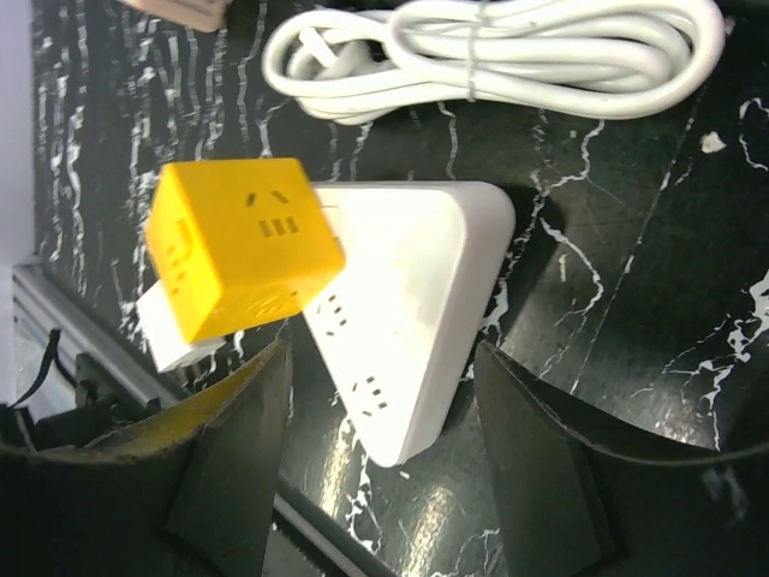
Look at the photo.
### If a sheet slid horizontally across the camera's lens and covered the yellow cube adapter before the white plug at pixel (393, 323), which side did it come in from, right or left?
[1] left
[2] right
[1] left

### Spin the picture half a turn in its own plane. Which side of the white plug is the yellow cube adapter on then, left or right?
[1] right
[2] left
[1] right

